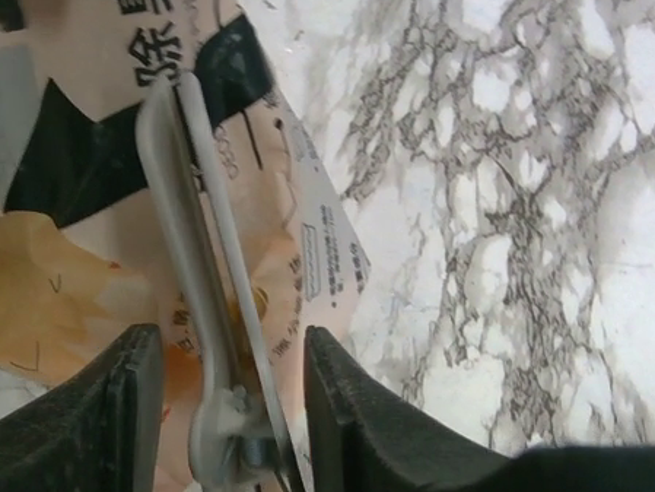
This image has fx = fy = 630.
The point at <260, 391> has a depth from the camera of 5.2 inches.
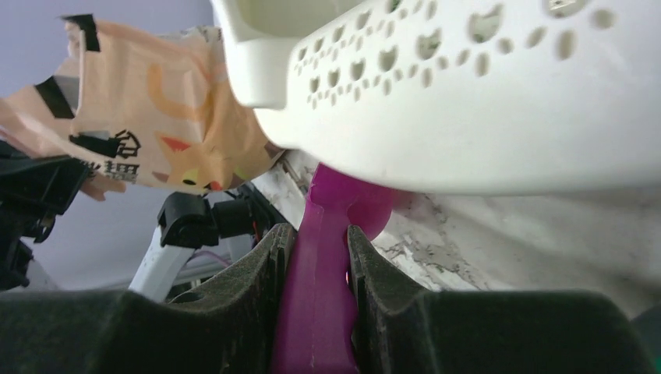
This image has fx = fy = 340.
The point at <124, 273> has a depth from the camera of 59.9 inches.
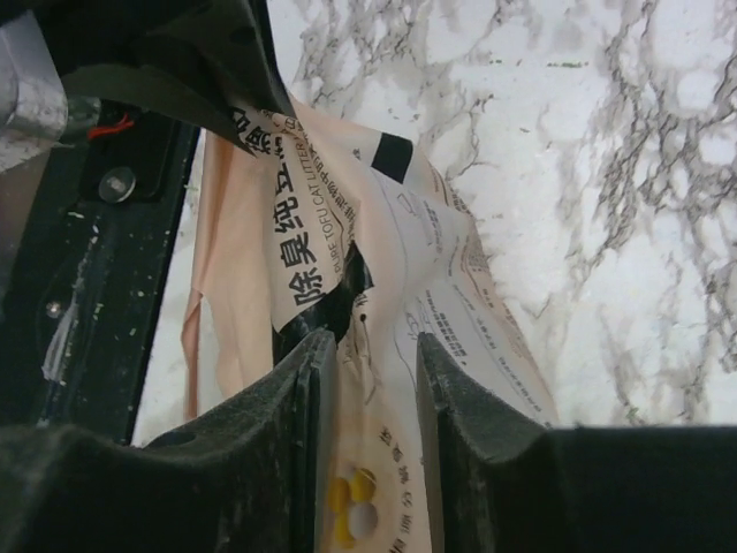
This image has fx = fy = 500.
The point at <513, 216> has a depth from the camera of 12.3 inches.
